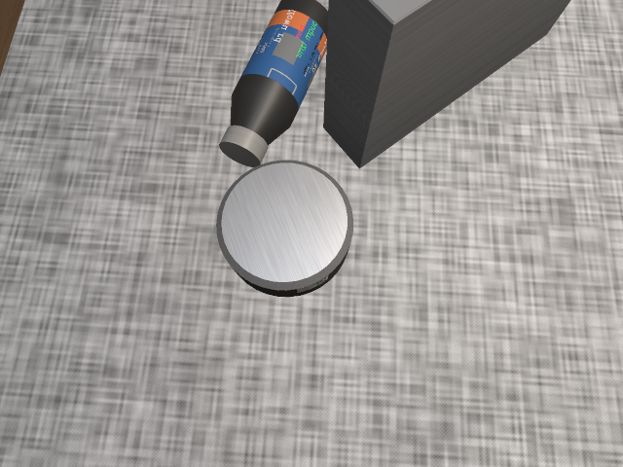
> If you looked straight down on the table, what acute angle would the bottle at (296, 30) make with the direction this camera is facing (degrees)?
22
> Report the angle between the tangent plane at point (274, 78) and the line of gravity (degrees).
74
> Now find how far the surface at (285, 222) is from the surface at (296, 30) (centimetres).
13.4
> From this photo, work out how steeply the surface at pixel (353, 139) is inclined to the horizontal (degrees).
90
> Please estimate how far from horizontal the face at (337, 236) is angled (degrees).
0
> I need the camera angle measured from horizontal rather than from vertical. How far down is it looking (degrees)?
73
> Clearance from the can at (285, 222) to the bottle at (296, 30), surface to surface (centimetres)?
0.6
